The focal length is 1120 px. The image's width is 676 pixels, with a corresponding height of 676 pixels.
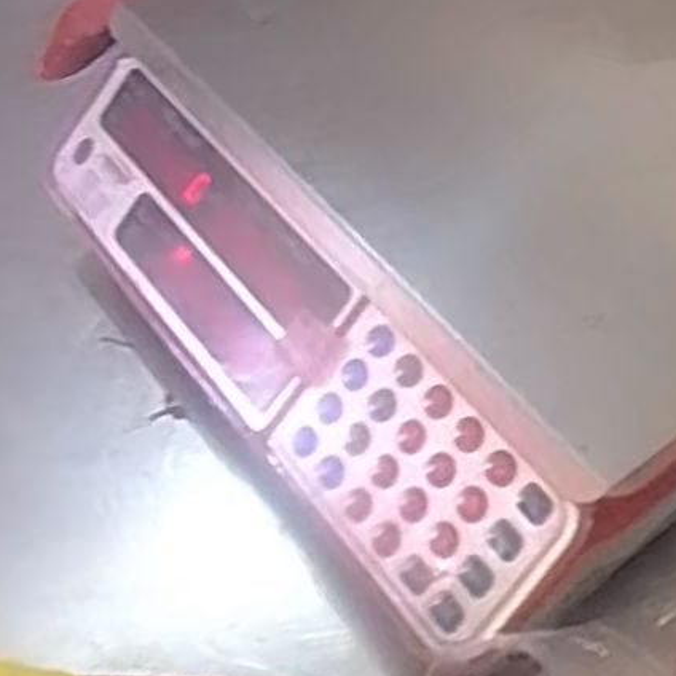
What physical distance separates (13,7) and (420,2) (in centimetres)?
34.8

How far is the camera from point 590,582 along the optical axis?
428 mm

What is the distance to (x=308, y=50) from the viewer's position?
1.804 feet

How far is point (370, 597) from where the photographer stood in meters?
0.462

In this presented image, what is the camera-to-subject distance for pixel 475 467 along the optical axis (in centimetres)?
43.1

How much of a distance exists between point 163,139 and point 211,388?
0.132 metres

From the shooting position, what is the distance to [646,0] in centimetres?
53.8

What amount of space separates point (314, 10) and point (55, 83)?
0.782 feet

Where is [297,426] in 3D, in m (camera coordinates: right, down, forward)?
(-0.017, 0.037, 0.486)

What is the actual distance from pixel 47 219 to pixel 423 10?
244 mm

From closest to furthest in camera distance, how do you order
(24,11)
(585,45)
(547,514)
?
(547,514)
(585,45)
(24,11)

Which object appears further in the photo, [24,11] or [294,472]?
[24,11]

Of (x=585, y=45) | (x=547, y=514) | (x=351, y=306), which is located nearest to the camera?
(x=547, y=514)

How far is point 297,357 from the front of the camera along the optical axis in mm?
492

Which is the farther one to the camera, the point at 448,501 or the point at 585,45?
the point at 585,45

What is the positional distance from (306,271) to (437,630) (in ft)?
0.528

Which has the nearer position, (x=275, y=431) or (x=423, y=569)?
(x=423, y=569)

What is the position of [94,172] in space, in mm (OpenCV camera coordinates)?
(-124, -86, 592)

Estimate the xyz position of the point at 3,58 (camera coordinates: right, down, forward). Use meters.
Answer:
(-0.218, -0.185, 0.758)

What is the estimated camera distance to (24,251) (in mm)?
656

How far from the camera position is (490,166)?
51.2 centimetres

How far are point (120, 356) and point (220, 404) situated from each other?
0.302ft

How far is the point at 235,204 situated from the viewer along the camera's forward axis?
0.531 metres
